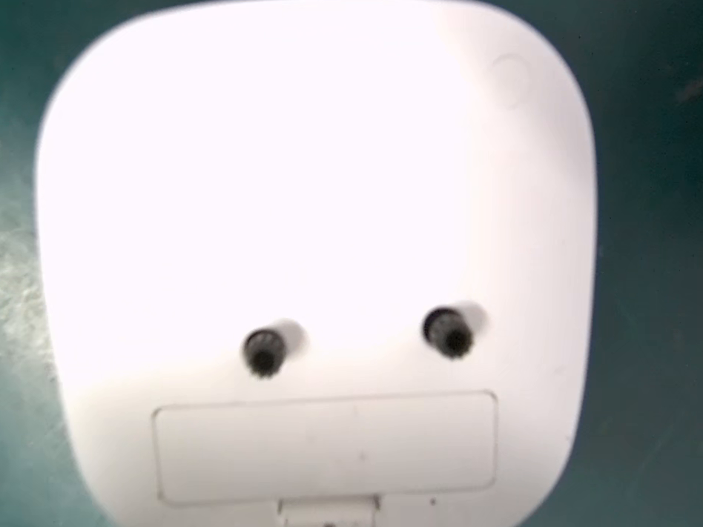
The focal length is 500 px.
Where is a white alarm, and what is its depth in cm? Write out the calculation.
Pixel: (318, 194)
Edge pixels: (43, 292), (593, 267)
Apparent span = sqrt((593 - 43)**2 + (292 - 267)**2) = 551 px
True span ~ 9.5 cm
Distance from the camera = focal length * true span / apparent span = 500 * 9.5 / 551 = 8.6 cm
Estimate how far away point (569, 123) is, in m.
0.08
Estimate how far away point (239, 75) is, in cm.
7.9
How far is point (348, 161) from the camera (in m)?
0.08
